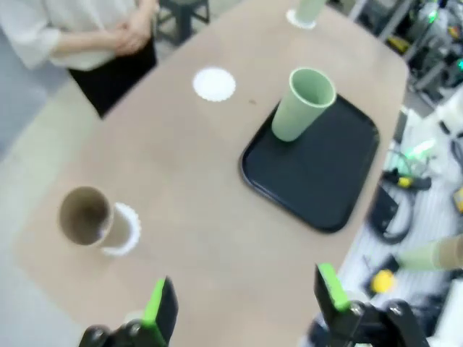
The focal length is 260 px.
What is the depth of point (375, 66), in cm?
70.5
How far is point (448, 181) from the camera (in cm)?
78.8
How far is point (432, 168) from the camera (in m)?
0.744
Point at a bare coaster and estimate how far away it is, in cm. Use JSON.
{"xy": [215, 83], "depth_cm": 58.9}
